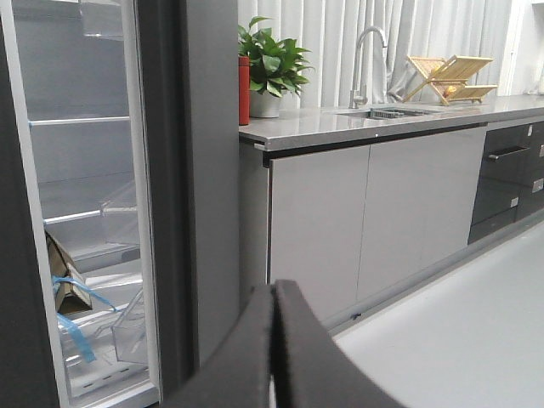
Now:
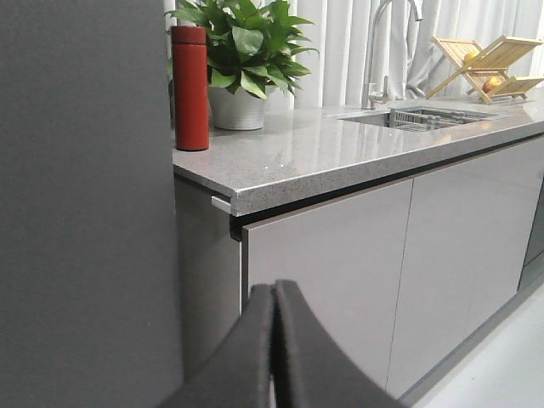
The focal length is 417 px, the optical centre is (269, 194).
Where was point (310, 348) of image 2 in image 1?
on the gripper
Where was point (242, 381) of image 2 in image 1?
on the gripper
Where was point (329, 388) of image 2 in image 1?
on the gripper
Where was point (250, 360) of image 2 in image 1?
on the gripper
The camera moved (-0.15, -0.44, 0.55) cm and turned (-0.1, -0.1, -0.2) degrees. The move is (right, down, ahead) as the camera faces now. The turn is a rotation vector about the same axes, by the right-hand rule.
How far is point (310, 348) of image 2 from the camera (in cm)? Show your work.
Match in image 1: it moves with the camera, so can't triangulate
Depth by eye ≈ 7.9 cm
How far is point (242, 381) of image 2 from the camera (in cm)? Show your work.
Match in image 1: it moves with the camera, so can't triangulate
Depth by eye ≈ 6.9 cm
